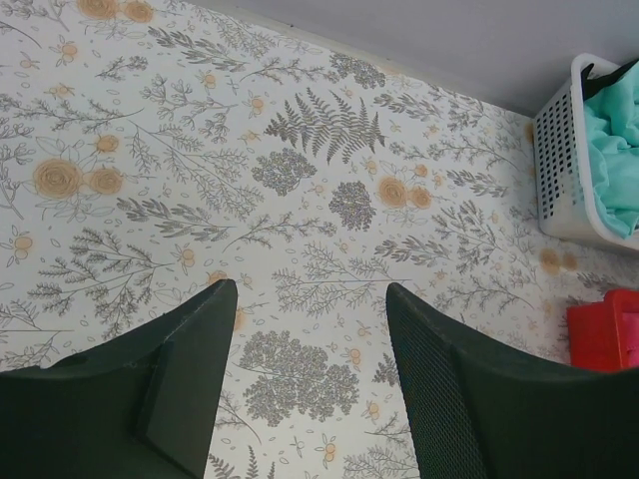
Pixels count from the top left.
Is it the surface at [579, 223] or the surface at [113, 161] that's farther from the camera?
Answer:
surface at [579, 223]
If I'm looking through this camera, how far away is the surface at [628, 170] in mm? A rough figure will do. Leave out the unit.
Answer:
469
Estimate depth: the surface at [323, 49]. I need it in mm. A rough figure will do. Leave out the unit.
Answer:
502
